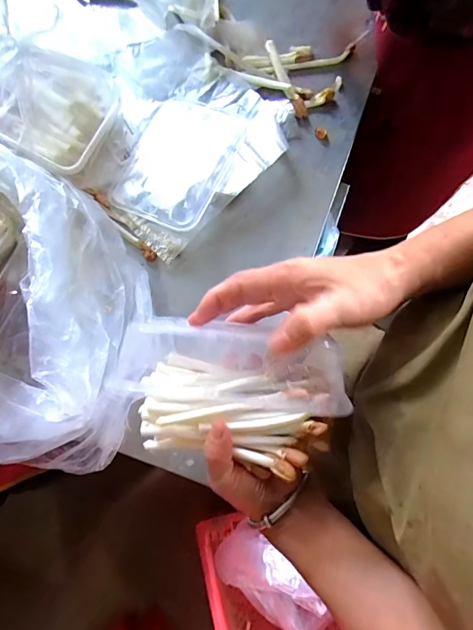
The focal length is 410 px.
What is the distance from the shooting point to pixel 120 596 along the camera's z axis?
118.9cm

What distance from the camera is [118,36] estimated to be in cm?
53.7

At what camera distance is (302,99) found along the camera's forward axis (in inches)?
20.15

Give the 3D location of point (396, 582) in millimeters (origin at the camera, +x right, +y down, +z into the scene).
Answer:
(111, 186, 286)

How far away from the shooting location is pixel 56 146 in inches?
17.45

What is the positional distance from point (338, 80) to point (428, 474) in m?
0.492

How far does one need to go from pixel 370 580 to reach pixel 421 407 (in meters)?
0.133

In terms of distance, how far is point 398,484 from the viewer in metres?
0.261

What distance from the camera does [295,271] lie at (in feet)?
0.913

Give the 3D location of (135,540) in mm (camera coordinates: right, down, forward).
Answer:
(-313, 697, 1258)

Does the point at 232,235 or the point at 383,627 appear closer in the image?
the point at 383,627

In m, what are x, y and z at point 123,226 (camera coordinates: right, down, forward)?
(-0.129, -0.101, 0.468)

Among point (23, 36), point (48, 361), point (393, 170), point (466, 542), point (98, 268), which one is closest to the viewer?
point (466, 542)

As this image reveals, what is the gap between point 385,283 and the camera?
26.6 centimetres

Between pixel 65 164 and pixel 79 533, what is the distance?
1.159m

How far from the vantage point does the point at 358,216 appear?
0.836 m

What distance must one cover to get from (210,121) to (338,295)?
1.090ft

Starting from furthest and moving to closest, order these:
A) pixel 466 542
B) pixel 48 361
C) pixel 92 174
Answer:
pixel 92 174 > pixel 48 361 > pixel 466 542

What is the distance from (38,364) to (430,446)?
0.299 meters

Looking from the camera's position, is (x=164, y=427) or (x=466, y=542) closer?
(x=466, y=542)

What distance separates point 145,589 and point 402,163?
1309 millimetres

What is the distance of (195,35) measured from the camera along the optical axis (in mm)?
493

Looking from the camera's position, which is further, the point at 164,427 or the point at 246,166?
the point at 246,166
